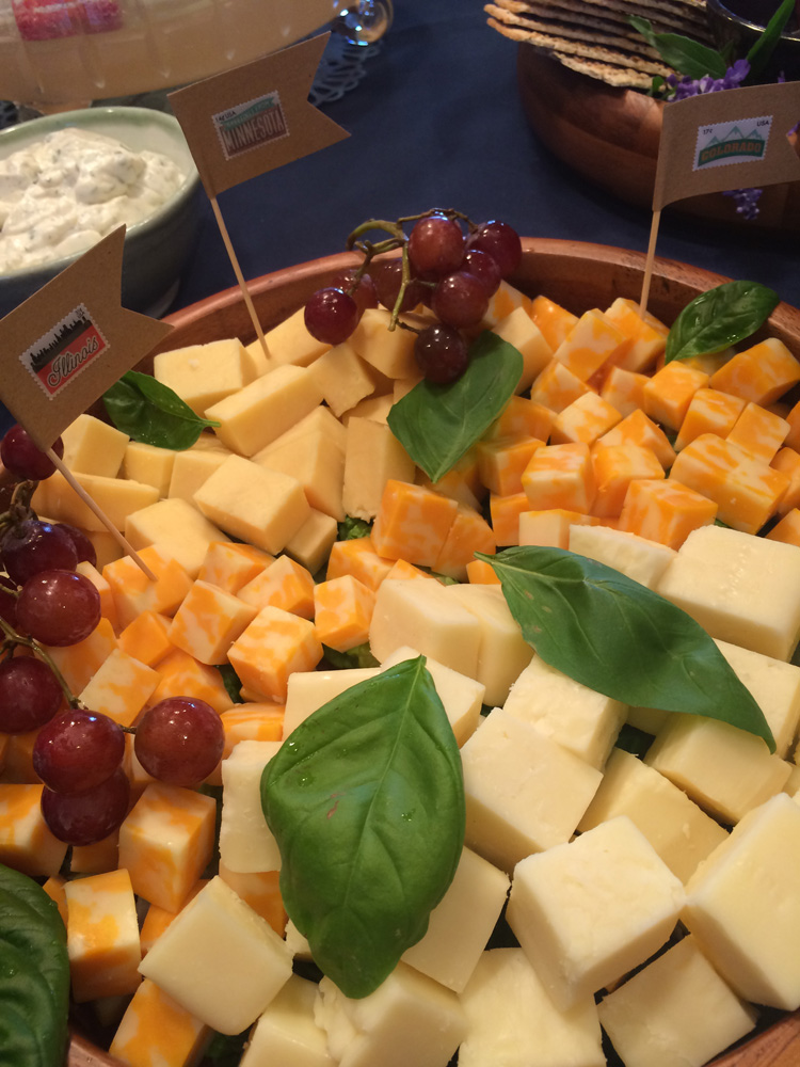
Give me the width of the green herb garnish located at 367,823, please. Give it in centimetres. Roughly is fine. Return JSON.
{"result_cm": 4}
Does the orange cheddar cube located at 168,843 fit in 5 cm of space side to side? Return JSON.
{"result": true}
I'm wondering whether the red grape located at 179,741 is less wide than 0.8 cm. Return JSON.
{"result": false}
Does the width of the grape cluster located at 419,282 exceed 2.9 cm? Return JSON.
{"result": true}
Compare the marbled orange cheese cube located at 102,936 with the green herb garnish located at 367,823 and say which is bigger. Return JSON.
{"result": "green herb garnish"}
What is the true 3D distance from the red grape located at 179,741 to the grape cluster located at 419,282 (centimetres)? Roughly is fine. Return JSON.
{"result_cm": 14}
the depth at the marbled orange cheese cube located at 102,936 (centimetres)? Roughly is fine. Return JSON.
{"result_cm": 22}
